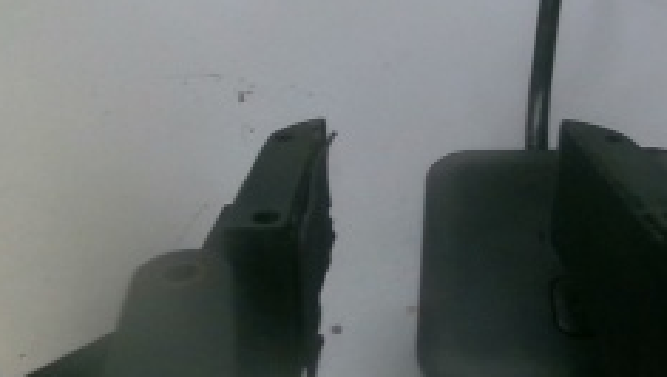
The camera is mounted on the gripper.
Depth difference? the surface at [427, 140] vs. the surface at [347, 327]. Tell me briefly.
Around 5.0 centimetres, I think.
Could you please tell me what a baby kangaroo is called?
A joey
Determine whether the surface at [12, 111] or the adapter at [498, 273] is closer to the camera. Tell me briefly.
The adapter at [498, 273].
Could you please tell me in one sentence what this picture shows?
Two dark gripper jaws reach over a pale surface, with a dark, rounded-cornered object and a cable partly behind the right jaw.
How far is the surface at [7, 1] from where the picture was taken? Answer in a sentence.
It's 36.3 centimetres away.
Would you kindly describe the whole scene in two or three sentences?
The view looks past a pair of dark gripper jaws, one on the left and one on the right, onto a pale, plain surface with a few small dark marks. Partly hidden by the right jaw is a dark, boxy object with rounded corners, and a dark cable runs up from it to the top of the picture. The image is dim and slightly blurry.
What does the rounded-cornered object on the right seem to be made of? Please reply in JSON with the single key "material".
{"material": "plastic"}
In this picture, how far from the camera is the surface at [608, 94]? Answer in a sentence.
The depth is 22.9 centimetres.
